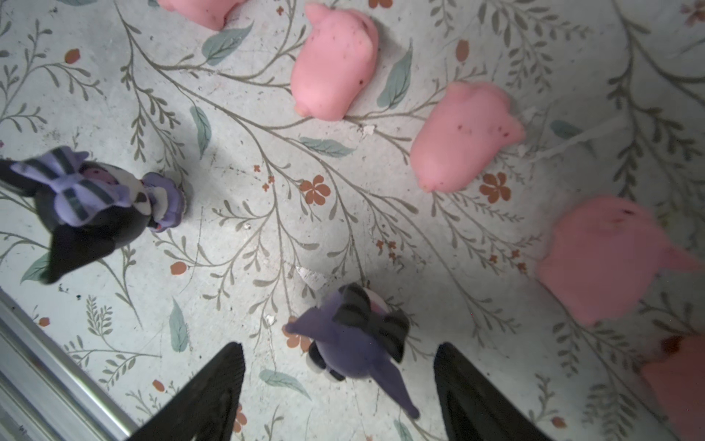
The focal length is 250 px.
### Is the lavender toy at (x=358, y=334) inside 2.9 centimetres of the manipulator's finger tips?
Yes

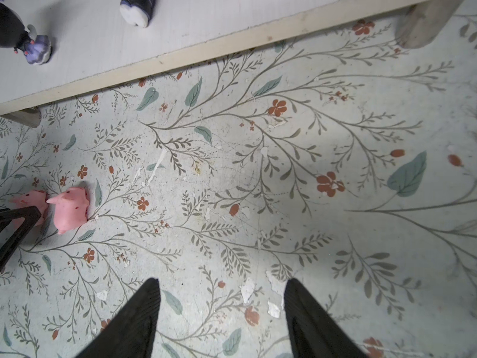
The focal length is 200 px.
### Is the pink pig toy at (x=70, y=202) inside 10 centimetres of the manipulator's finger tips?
No

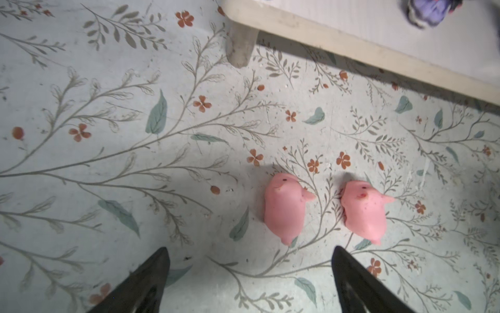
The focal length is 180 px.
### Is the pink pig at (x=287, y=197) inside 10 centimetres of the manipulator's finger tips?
Yes

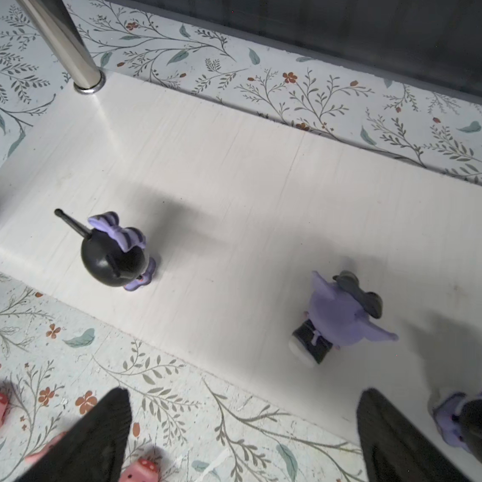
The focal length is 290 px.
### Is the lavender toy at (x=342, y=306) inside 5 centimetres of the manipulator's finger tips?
No

